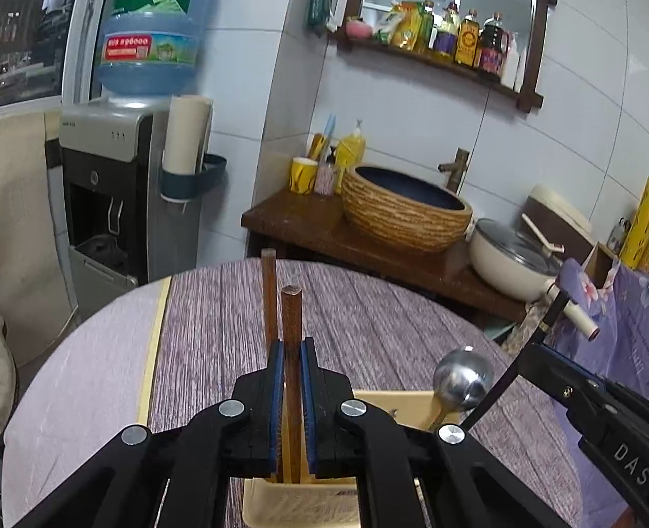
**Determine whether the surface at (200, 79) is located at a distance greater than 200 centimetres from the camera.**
No

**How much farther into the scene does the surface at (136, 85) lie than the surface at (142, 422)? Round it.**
About 28 centimetres

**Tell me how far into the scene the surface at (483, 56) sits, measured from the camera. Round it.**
About 74 centimetres

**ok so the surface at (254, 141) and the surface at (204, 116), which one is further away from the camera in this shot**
The surface at (254, 141)

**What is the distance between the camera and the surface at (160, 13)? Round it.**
About 45 centimetres

